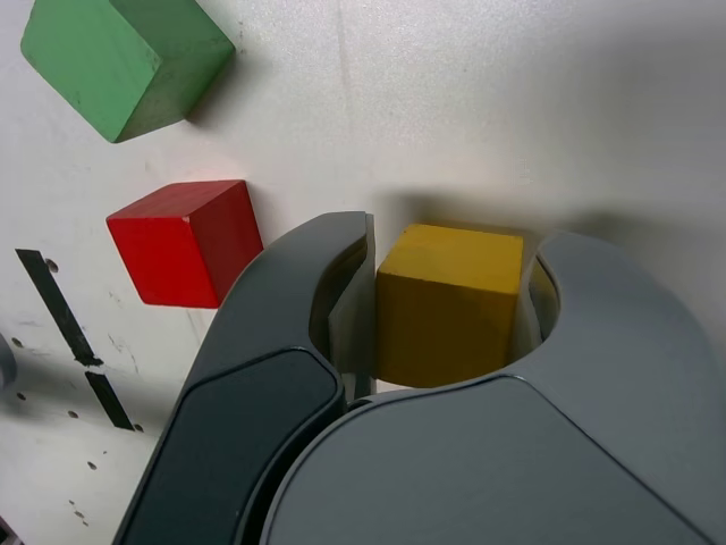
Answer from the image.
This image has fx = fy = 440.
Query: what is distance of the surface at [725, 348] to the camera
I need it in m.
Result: about 0.164 m
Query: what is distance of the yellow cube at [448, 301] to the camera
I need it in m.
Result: about 0.116 m
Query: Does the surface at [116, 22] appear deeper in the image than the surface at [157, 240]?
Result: no
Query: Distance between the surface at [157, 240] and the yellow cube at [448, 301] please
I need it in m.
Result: about 0.113 m
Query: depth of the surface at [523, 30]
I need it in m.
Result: about 0.133 m
